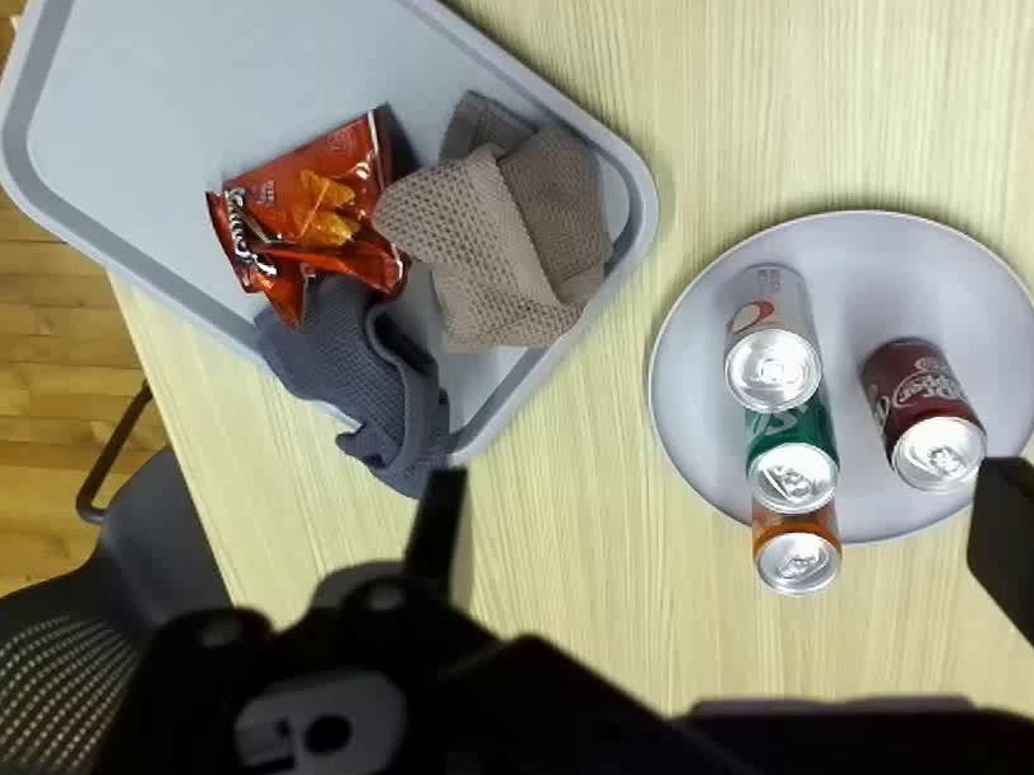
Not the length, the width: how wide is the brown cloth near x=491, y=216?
128 mm
